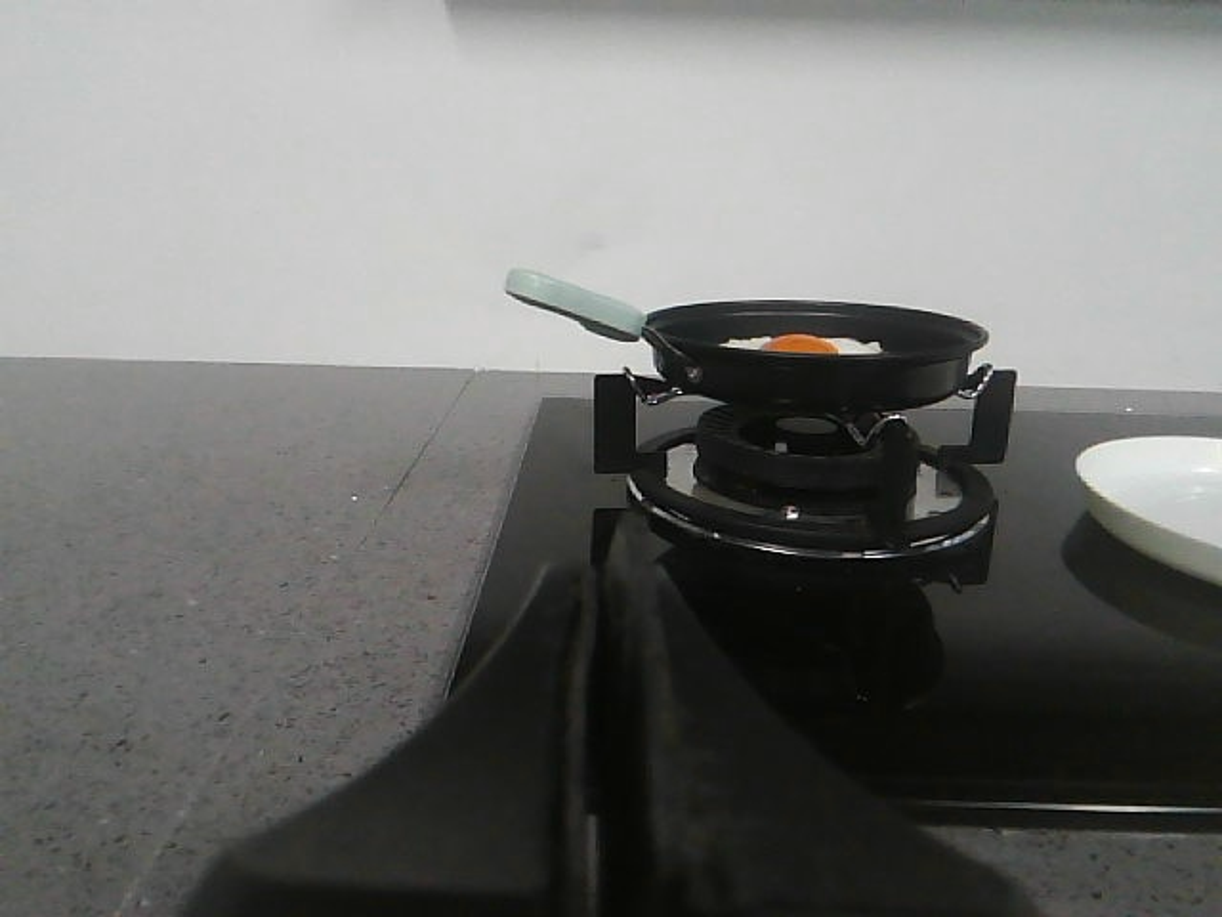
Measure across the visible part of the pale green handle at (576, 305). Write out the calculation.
Physical size ≈ 6.1 cm
Opposite edges: (507, 281), (640, 328)
Apparent size = √((640 - 507)² + (328 - 281)²) = 141 px
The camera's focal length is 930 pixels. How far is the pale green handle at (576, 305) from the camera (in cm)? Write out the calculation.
Distance from the camera = focal length × physical size / apparent size = 930 × 6.1 / 141 = 40.2 cm
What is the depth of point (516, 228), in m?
0.722
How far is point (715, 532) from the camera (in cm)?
41.7
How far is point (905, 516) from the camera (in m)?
0.423
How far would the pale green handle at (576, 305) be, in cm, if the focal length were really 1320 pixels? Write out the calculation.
Distance from the camera = focal length × physical size / apparent size = 1320 × 6.1 / 141 = 57.1 cm
